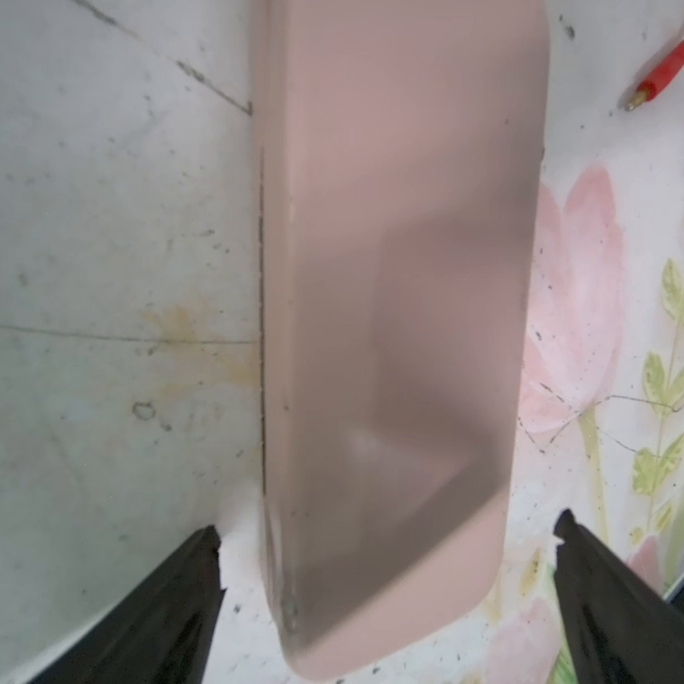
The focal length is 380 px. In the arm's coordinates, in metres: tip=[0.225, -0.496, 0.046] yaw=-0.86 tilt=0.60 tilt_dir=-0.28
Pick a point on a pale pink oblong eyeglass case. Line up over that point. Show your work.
Pale pink oblong eyeglass case: pixel (395, 295)
Spot straight below the gripper: (342, 489)
Error right in the image ≈ 0.004 m
Error up in the image ≈ 0.058 m
Image right, in the arm's axes = (cos(yaw), sin(yaw)) = (cos(-0.86), sin(-0.86)) = (0.652, -0.758)
Image up, in the arm's axes = (-sin(yaw), cos(yaw)) = (0.758, 0.652)
Move = error right × image right + error up × image up = 0.004 × (0.652, -0.758) + 0.058 × (0.758, 0.652) = (0.047, 0.035) m
Goal = tip + move = (0.225, -0.496) + (0.047, 0.035) = (0.272, -0.461) m
Length of the move = √(0.047² + 0.035²) = 0.059 m
Lined up already (within 0.02 m)? 0.059 ≥ 0.02, so no
